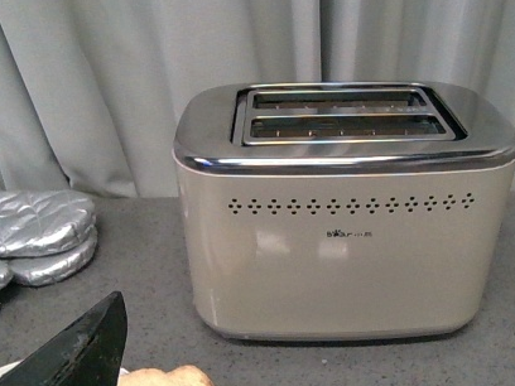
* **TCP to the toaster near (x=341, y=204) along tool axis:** 22 centimeters.
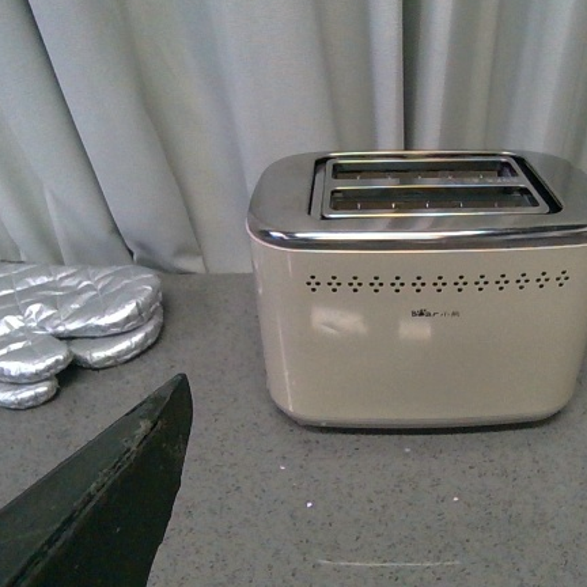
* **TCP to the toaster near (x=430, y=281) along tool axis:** 22 centimeters.
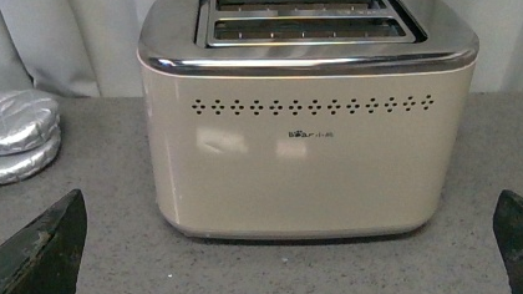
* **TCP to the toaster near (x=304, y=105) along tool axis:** 22 centimeters.
